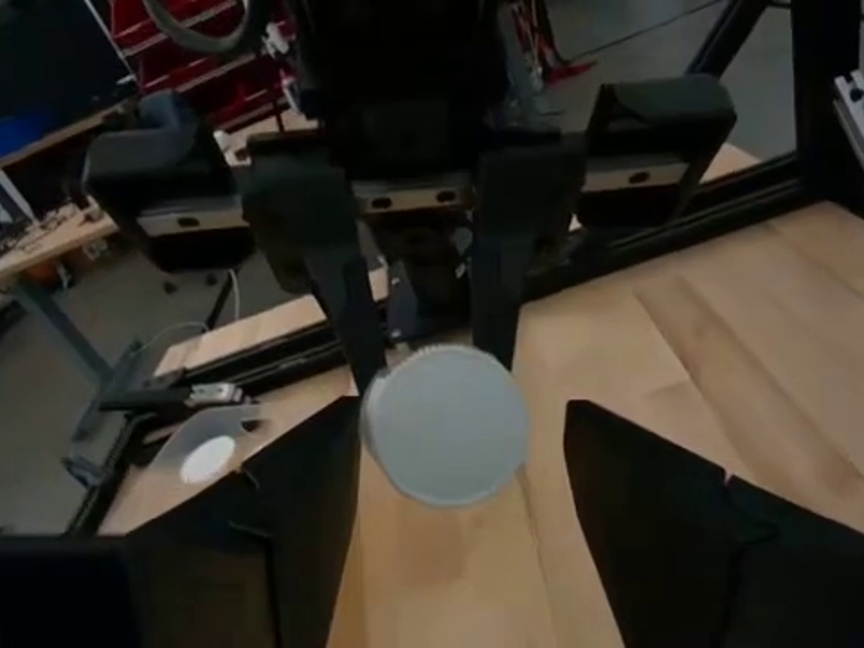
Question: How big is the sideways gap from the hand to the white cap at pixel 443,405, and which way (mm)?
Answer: Left by 7 millimetres.

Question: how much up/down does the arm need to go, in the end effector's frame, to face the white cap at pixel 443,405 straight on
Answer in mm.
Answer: Up by 13 millimetres.

